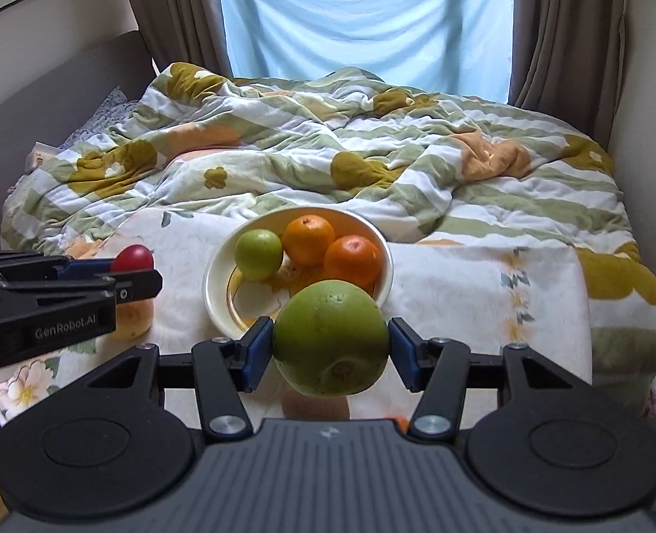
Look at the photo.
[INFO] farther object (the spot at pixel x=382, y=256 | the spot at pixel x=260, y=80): The spot at pixel x=260, y=80
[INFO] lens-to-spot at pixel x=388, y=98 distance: 105 centimeters
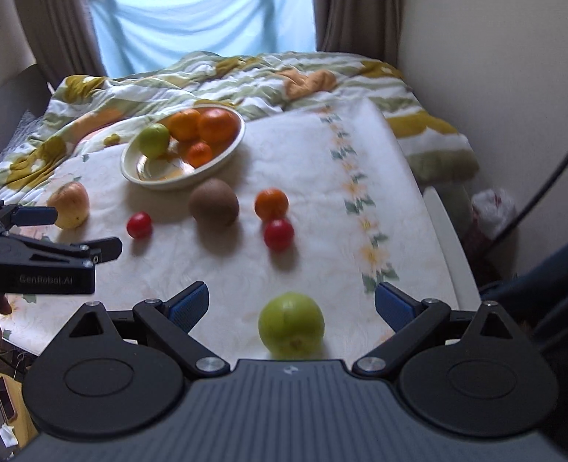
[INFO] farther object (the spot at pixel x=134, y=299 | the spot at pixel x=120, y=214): The spot at pixel x=120, y=214
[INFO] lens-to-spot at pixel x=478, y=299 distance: 19 centimeters
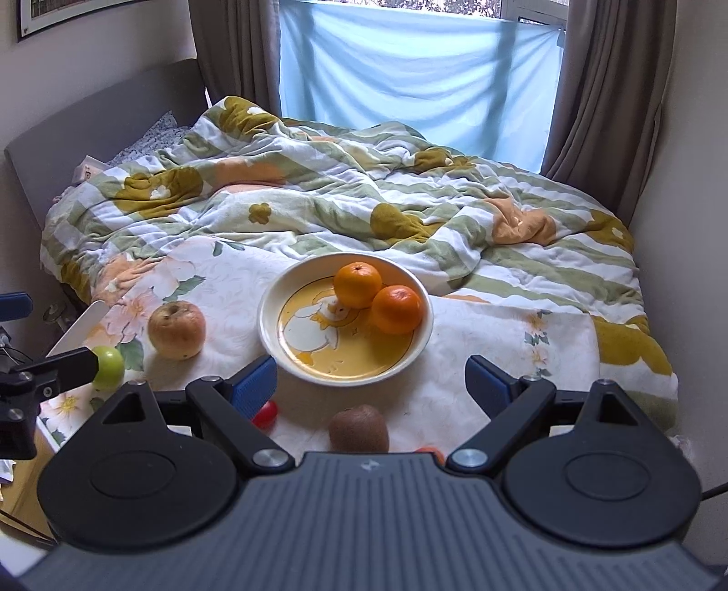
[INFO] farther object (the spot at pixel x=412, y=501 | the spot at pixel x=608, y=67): The spot at pixel x=608, y=67
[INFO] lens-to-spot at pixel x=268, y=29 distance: 115 centimeters
